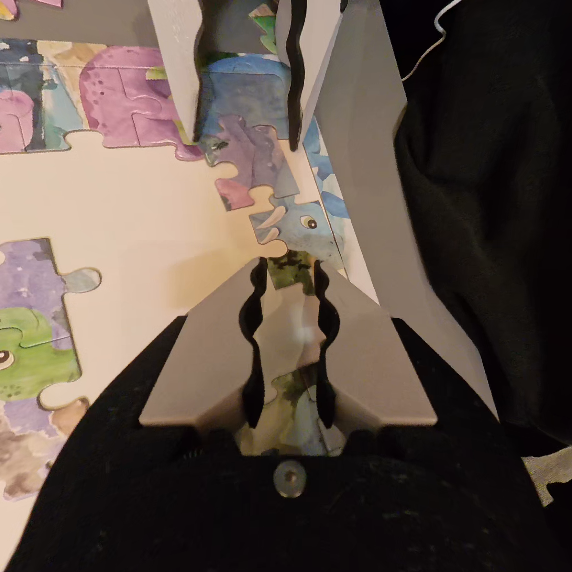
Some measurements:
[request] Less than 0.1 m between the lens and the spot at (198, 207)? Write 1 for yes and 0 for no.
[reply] 0
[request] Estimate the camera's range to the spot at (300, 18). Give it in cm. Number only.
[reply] 13.5
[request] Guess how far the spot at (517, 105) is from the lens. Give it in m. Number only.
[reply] 0.158
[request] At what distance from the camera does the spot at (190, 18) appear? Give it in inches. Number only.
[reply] 4.7
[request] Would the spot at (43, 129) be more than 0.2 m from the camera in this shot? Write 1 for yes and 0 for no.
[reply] 0
